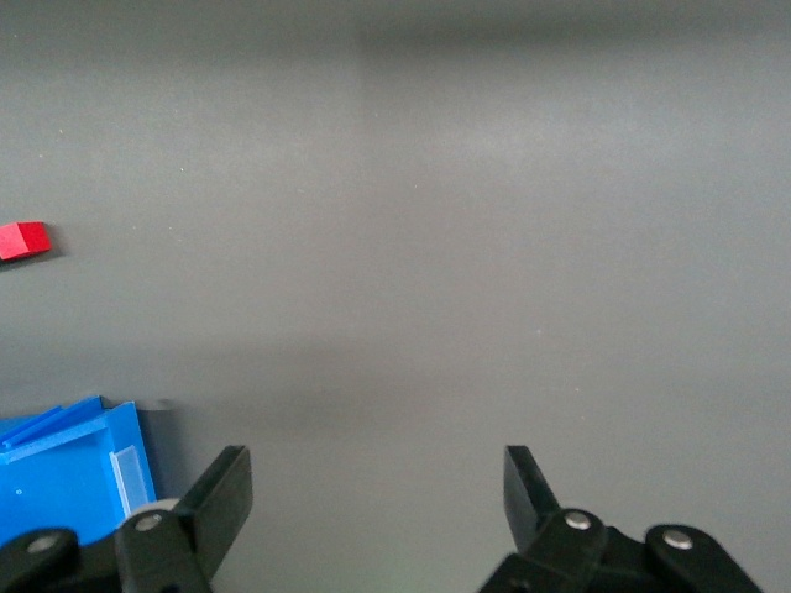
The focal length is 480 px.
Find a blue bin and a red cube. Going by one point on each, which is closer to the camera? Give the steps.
Blue bin: at (62, 476), depth ≈ 63.2 cm
Red cube: at (22, 241), depth ≈ 54.7 cm
Compare the depths: 54.7 < 63.2
Closer: red cube
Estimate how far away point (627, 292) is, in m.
0.549
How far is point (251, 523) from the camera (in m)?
0.636
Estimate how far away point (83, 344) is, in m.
0.601
